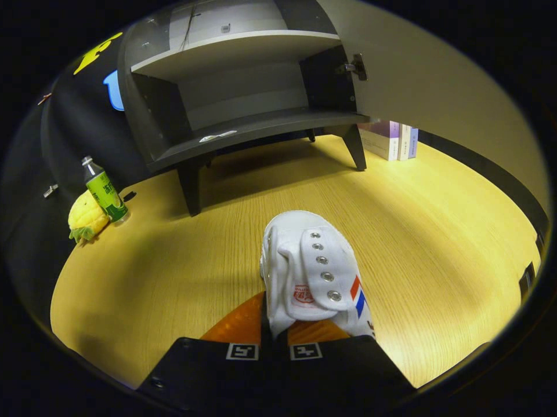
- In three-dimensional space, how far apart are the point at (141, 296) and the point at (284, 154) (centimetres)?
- Looks like 42.6 cm.
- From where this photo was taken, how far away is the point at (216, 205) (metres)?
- It's roughly 0.302 m from the lens.
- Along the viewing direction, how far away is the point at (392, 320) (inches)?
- Roughly 4.5 in from the viewpoint.
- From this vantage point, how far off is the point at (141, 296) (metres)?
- Estimated at 0.166 m.
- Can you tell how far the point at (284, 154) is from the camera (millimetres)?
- The depth is 436 mm.
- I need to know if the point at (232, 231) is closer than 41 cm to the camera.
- yes
